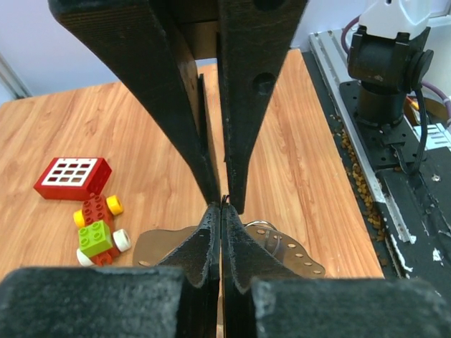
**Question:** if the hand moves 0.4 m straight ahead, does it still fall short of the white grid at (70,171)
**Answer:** no

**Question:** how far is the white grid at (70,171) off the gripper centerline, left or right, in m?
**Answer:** 0.237 to the left

